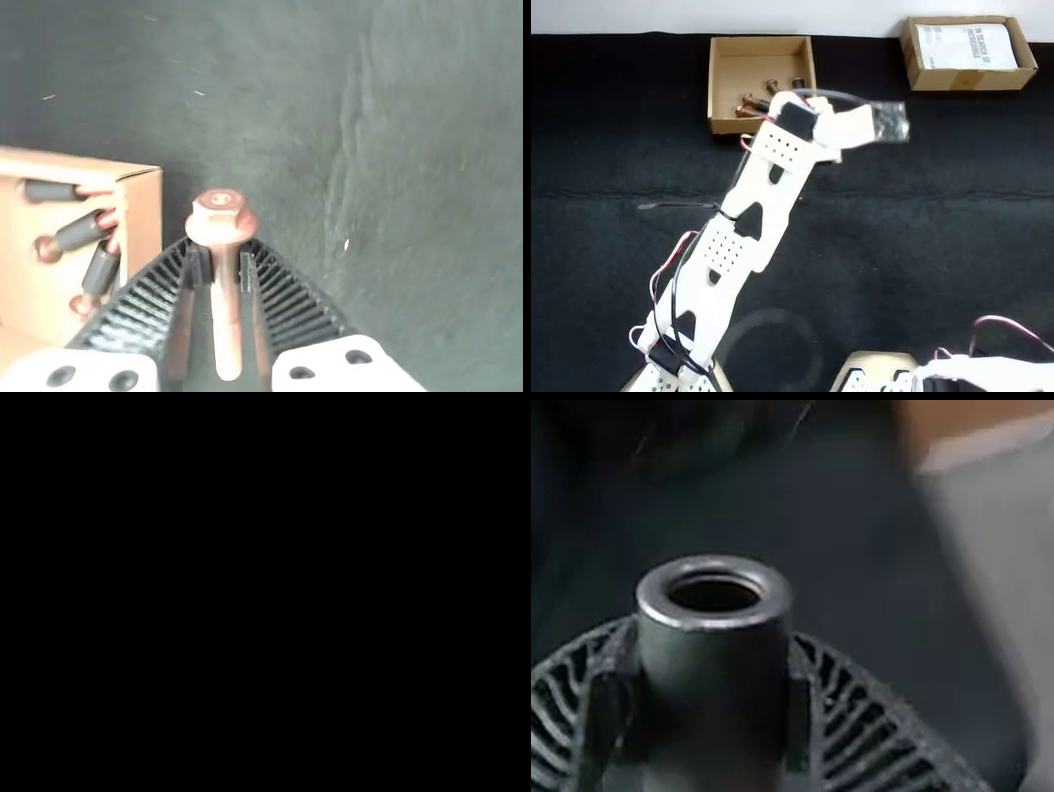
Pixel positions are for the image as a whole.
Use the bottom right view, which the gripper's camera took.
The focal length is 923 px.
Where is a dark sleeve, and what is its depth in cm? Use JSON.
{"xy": [715, 733], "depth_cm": 12.3}
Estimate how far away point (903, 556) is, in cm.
71.3
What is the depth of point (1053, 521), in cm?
123.2
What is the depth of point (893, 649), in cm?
66.0
